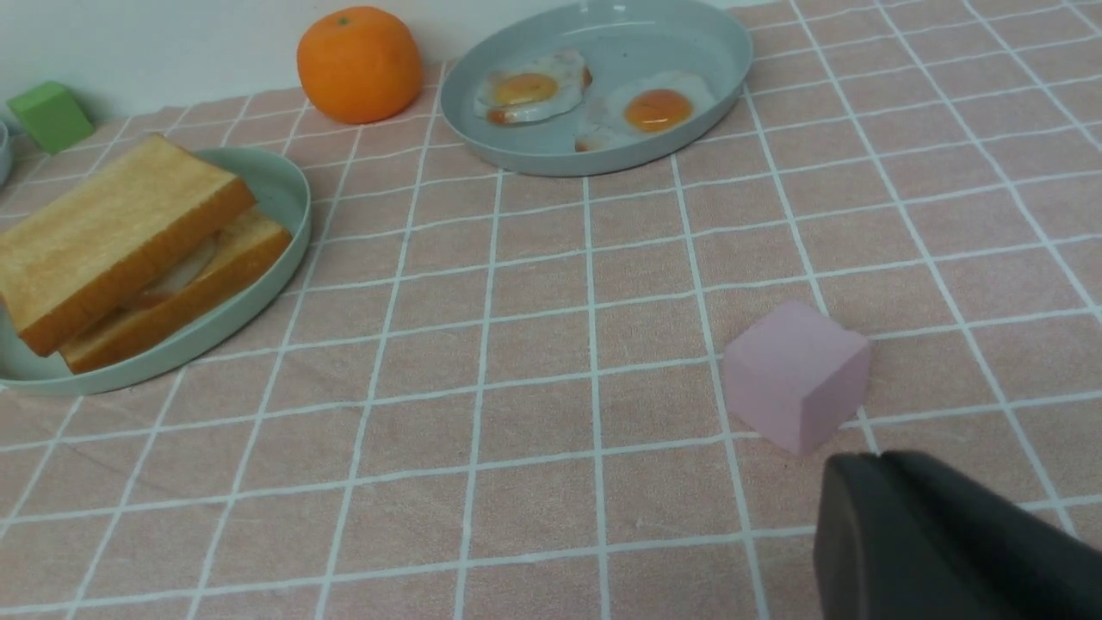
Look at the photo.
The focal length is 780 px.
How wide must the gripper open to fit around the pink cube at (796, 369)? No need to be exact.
About 5cm across.
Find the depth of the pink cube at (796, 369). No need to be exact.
Estimated at 26cm.
